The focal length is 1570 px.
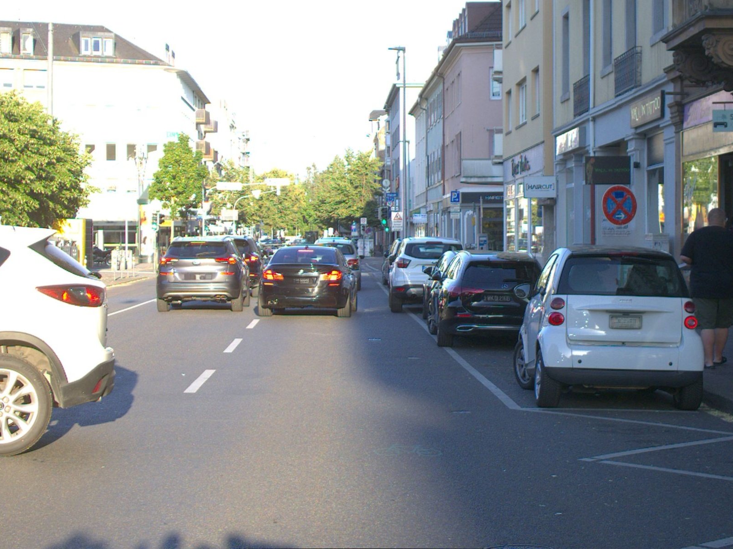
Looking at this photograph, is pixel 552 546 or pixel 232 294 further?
pixel 232 294

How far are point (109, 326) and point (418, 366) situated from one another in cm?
948

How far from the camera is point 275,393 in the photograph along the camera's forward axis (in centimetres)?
1660

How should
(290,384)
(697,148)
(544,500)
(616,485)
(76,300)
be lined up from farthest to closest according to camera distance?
(697,148) → (290,384) → (76,300) → (616,485) → (544,500)

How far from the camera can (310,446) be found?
481 inches

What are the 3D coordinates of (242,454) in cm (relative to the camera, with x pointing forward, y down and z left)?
(1156, 132, 91)

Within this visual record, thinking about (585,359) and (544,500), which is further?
(585,359)

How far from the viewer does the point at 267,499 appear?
9.61m

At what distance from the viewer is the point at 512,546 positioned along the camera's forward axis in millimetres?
8267

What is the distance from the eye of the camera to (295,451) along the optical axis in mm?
11810

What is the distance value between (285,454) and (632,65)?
23.8 meters

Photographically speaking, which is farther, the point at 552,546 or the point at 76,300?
the point at 76,300

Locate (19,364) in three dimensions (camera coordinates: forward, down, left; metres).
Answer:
(11.09, 0.63, 2.46)

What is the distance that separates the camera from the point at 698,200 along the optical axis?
27.8 metres

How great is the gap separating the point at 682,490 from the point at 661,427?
3.95 metres

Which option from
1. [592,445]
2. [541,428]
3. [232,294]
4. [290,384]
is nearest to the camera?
[592,445]

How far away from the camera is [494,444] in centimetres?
1257

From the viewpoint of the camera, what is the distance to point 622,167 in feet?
108

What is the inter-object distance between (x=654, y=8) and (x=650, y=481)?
22893 mm

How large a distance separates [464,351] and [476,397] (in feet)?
23.0

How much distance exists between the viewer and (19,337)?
36.0 ft

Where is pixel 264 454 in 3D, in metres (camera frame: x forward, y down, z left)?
(11.55, 1.32, 0.75)

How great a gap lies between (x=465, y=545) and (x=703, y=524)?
1601 mm
